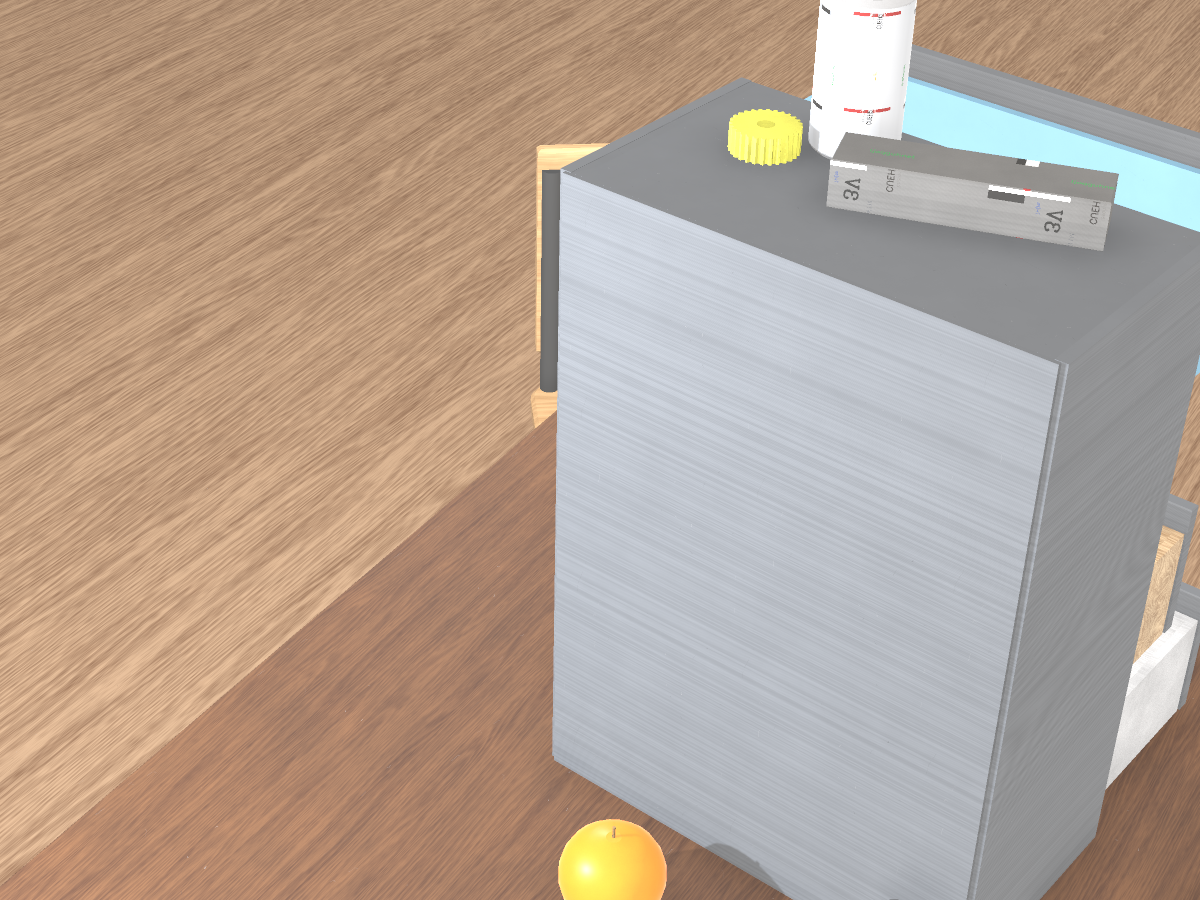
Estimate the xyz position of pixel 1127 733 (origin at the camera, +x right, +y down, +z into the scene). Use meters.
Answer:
(0.437, 0.235, 1.688)

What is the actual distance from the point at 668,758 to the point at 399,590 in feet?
1.300

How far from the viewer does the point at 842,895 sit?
5.118 feet

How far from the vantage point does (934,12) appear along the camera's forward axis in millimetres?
5596

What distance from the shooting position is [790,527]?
4.686 feet

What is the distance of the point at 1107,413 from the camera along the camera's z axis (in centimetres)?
130.9

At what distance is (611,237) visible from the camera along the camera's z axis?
1.421m

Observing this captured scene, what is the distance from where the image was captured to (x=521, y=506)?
203.7 cm

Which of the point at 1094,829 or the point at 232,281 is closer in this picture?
the point at 1094,829

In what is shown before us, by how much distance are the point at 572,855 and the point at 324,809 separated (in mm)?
241

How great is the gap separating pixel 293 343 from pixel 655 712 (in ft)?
8.367

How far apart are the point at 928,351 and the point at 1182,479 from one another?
2580 mm

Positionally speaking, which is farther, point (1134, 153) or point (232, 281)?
point (232, 281)

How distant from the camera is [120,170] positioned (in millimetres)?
4666

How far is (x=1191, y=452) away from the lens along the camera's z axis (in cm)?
379.1

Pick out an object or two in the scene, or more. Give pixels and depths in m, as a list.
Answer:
- gear [765,137]: 1.434 m

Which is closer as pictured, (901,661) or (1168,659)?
(901,661)

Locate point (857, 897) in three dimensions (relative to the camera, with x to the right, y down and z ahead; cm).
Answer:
(19.6, 34.0, 155.0)
